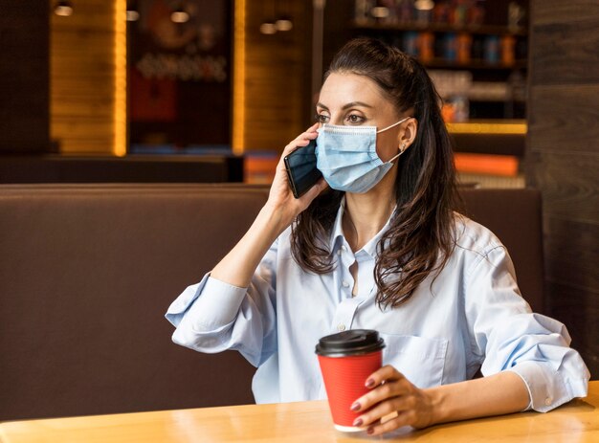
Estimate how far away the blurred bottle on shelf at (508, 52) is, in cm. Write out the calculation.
Endpoints: (508, 35), (507, 66)
Actual span: about 36.8 cm
Span in the image = sqrt((508 - 507)^2 + (66 - 35)^2) = 31 px
Focal length: about 890 px
Distance from the camera = focal length * actual span / span in the image = 890 * 36.8 / 31 = 1056.5 cm
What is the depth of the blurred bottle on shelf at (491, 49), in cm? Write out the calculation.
Endpoints: (491, 35), (491, 64)
Actual span: about 33.7 cm
Span in the image = 64 - 35 = 29 px
Distance from the camera = focal length * actual span / span in the image = 890 * 33.7 / 29 = 1034.2 cm
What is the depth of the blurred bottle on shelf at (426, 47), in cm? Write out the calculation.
Endpoints: (426, 31), (425, 63)
Actual span: about 36.1 cm
Span in the image = sqrt((426 - 425)^2 + (63 - 31)^2) = 32 px
Distance from the camera = focal length * actual span / span in the image = 890 * 36.1 / 32 = 1004.0 cm
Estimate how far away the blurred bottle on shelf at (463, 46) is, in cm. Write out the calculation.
Endpoints: (464, 32), (464, 64)
Actual span: about 36.1 cm
Span in the image = 64 - 32 = 32 px
Distance from the camera = focal length * actual span / span in the image = 890 * 36.1 / 32 = 1004.0 cm
